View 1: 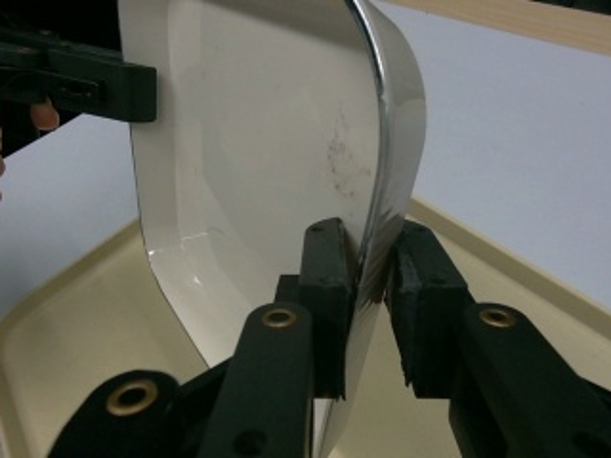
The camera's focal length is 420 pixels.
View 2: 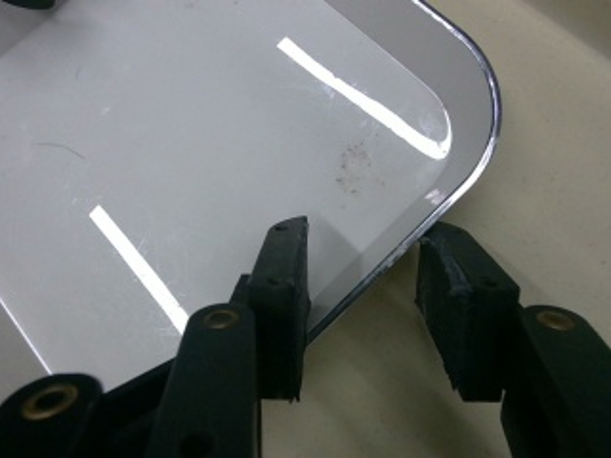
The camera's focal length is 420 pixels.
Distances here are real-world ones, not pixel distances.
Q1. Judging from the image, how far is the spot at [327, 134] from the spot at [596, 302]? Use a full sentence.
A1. A string stretched from the spot at [327, 134] to the spot at [596, 302] would measure 8.4 centimetres.

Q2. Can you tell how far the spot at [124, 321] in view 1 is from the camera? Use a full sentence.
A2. Along the camera's viewing axis, the spot at [124, 321] in view 1 is 27.1 centimetres out.

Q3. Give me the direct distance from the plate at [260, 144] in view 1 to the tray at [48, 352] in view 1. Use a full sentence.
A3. A string stretched from the plate at [260, 144] in view 1 to the tray at [48, 352] in view 1 would measure 21.8 centimetres.

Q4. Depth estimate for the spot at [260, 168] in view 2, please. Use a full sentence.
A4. From where the picture was taken, the spot at [260, 168] in view 2 is about 12.2 centimetres away.

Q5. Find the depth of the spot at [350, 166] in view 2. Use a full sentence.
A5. From the lens, the spot at [350, 166] in view 2 is about 11.8 centimetres away.

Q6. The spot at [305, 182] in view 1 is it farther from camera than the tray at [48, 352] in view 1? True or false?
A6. False.

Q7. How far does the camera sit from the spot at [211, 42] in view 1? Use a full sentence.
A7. The distance from the camera to the spot at [211, 42] in view 1 is 15.8 centimetres.

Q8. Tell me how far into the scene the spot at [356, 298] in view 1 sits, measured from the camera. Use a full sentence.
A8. From where the picture was taken, the spot at [356, 298] in view 1 is about 8.3 centimetres away.

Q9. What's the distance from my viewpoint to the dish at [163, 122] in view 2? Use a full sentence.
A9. The distance from the camera to the dish at [163, 122] in view 2 is 13.1 centimetres.

